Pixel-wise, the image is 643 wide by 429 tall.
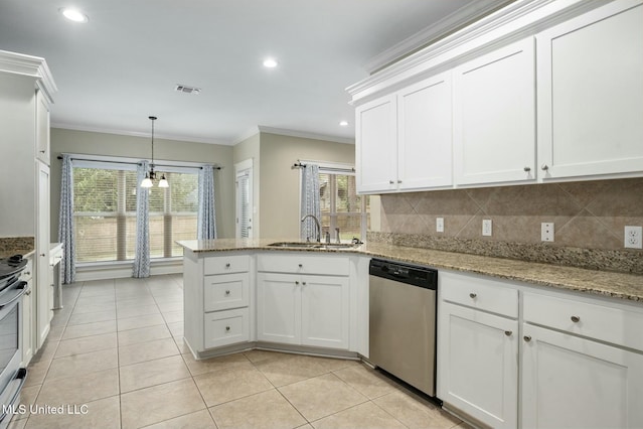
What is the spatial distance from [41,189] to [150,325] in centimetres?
165

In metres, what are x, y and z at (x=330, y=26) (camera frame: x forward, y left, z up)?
(2.74, -0.07, 1.46)

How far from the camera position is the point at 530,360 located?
165 cm

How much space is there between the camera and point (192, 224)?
22.7 ft

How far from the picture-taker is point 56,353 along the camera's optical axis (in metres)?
2.96

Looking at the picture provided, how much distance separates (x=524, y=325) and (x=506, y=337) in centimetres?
12

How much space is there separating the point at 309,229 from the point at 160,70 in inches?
136

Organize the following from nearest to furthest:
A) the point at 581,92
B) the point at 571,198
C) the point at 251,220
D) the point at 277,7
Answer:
1. the point at 581,92
2. the point at 571,198
3. the point at 277,7
4. the point at 251,220

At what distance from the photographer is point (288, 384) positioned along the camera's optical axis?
8.06 feet

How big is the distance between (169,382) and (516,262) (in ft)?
8.11

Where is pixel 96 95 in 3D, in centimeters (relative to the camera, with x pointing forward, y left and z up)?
(429, 274, 145)

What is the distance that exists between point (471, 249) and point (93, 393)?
2.79 m

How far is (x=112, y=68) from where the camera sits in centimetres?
352

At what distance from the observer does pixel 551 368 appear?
1.58 m

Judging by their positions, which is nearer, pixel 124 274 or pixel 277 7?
pixel 277 7

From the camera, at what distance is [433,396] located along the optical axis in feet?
7.05

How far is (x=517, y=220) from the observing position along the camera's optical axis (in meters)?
2.34

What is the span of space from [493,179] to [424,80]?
3.06 feet

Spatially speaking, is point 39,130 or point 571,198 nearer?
point 571,198

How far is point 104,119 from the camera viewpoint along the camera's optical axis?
5.40 meters

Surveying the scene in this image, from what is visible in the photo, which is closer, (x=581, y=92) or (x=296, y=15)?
(x=581, y=92)

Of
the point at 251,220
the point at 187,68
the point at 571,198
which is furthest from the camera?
the point at 251,220

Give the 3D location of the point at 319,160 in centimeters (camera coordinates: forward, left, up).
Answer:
(644, 4, 98)
